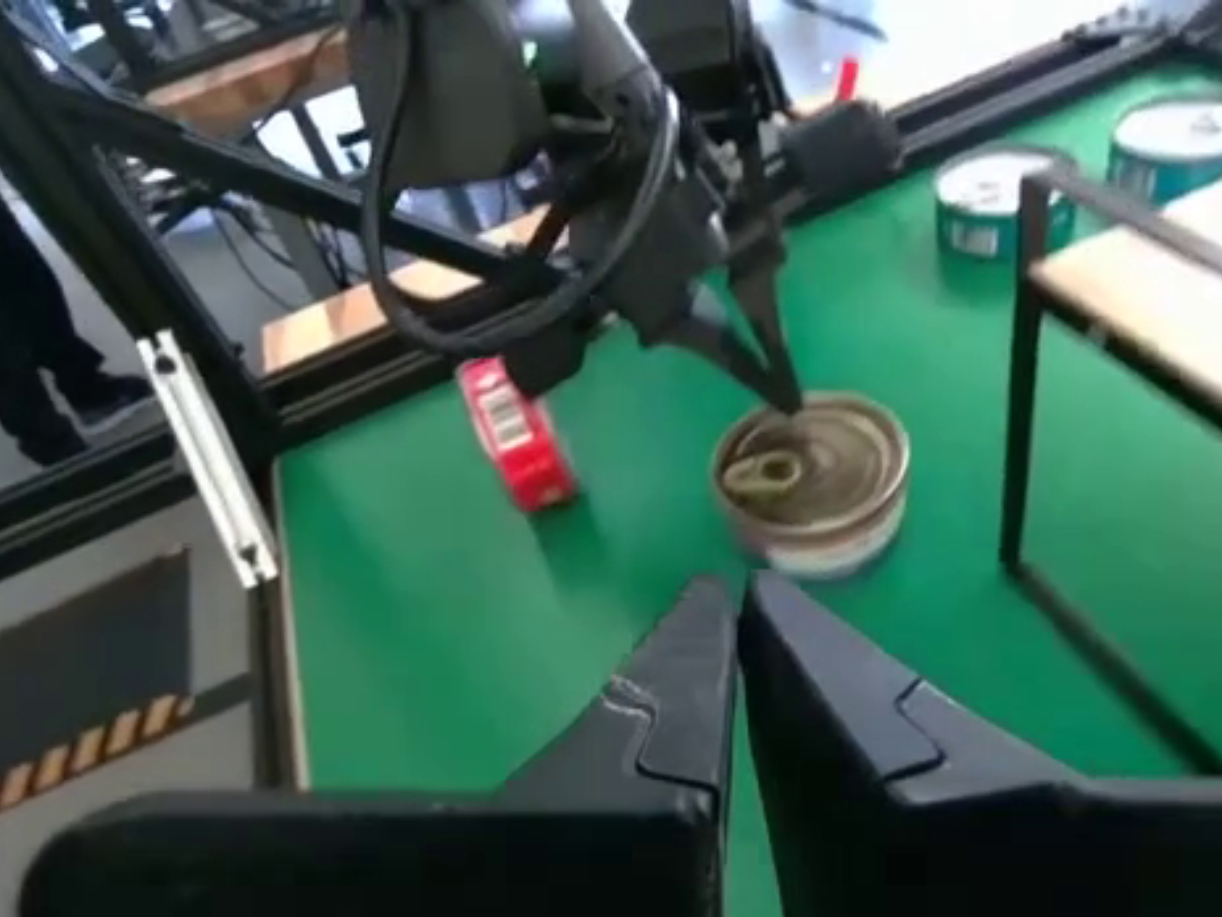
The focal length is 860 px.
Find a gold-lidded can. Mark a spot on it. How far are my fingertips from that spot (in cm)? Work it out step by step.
Where the fingertips would meet: pixel (752, 616), depth ≈ 10.9 cm
Gold-lidded can: pixel (812, 480), depth ≈ 39.3 cm
Forward = object depth − fingertip depth = 39.3 − 10.9 = 28.4 cm
Right of the fingertips ≈ 5.5 cm
Down from the fingertips ≈ -1.3 cm
Total distance = √(forward² + right² + down²) = √(28.4² + 5.5² + (-1.3)²) = 29.0 cm
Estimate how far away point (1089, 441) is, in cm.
40.5
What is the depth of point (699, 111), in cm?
53.5
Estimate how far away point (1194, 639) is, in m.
0.324
